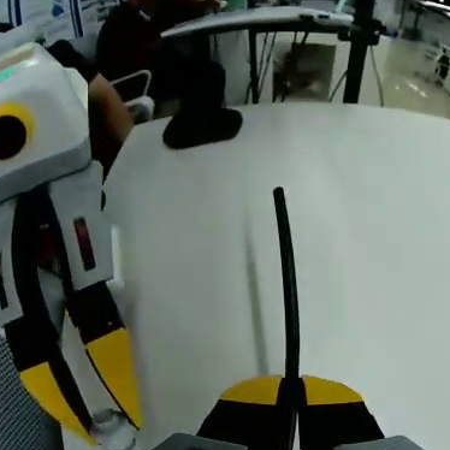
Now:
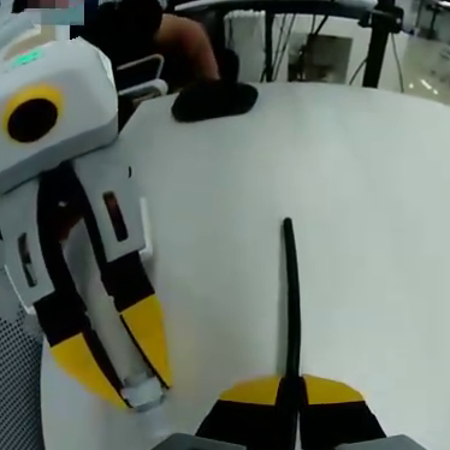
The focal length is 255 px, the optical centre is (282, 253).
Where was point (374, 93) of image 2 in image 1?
[355, 108]
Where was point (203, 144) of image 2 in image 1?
[193, 172]
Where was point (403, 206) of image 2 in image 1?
[383, 224]
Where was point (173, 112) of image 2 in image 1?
[164, 139]
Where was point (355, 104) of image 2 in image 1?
[337, 121]
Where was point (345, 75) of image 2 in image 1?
[330, 83]
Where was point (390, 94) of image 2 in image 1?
[371, 108]
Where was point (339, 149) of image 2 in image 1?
[321, 171]
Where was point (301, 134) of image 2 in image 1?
[285, 157]
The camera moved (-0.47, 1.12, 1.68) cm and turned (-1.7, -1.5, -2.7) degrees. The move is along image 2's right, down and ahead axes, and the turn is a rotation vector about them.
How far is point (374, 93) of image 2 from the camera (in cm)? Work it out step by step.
Match in image 1: (355, 108)
Lens distortion: too large to triangulate
Depth by eye ≈ 30.7 cm
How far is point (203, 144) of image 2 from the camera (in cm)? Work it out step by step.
Match in image 1: (193, 172)
Lens distortion: too large to triangulate
Depth by eye ≈ 22.0 cm
